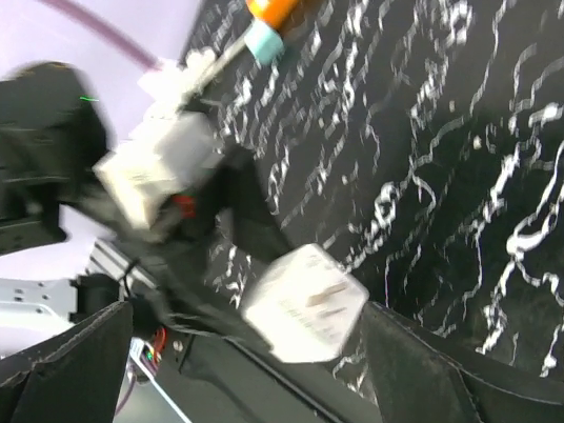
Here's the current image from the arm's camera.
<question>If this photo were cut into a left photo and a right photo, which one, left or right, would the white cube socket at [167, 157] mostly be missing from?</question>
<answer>right</answer>
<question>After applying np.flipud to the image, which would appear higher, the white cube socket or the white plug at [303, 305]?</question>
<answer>the white plug</answer>
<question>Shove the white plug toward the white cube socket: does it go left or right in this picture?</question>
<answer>left</answer>
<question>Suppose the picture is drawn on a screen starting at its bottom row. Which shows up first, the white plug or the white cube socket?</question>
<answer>the white plug</answer>
